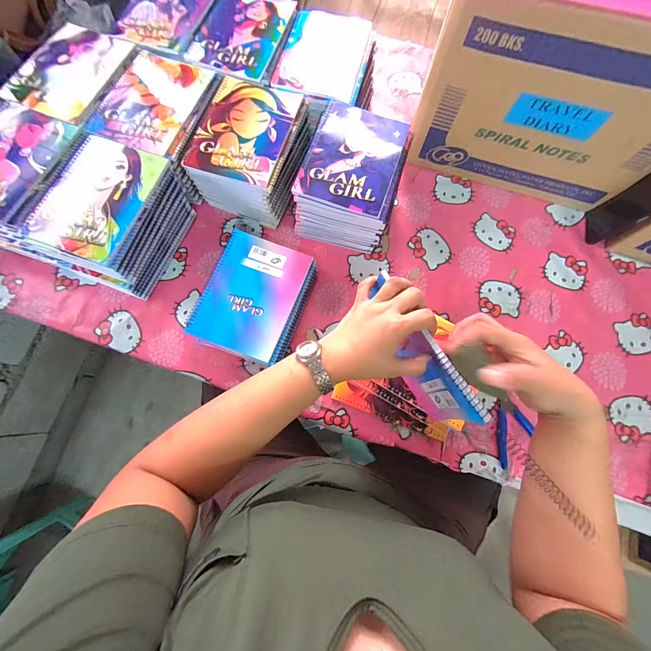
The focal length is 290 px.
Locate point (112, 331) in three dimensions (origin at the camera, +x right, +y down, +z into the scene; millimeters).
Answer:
(-381, 11, 526)

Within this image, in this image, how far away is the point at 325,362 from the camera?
0.307 meters

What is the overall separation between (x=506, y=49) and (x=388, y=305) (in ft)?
1.325

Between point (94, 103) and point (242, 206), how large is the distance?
295mm

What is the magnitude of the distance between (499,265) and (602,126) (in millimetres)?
242

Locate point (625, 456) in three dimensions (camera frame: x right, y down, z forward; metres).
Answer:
(0.501, 0.219, 0.490)

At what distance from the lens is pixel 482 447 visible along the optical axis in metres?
0.487

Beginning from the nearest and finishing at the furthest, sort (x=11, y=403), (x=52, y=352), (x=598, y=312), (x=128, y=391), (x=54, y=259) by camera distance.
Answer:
1. (x=54, y=259)
2. (x=598, y=312)
3. (x=11, y=403)
4. (x=52, y=352)
5. (x=128, y=391)

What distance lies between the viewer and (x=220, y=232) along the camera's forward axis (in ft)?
1.908

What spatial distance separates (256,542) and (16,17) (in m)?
1.092

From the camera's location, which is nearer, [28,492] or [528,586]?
[528,586]

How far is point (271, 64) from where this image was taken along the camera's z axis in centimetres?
54.9

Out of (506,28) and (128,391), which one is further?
(128,391)

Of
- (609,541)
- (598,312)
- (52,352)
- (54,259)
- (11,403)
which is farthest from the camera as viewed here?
(52,352)

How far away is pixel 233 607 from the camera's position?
0.187 metres

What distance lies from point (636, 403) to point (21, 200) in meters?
1.065

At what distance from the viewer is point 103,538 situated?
8.13 inches

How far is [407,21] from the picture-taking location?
1.212 meters

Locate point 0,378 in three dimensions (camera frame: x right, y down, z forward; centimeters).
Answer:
(-93.3, 15.3, 84.4)

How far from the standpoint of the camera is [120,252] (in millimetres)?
446

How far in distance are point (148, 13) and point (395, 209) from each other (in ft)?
1.981

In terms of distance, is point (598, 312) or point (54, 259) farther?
point (598, 312)

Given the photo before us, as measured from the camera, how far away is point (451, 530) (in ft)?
1.466
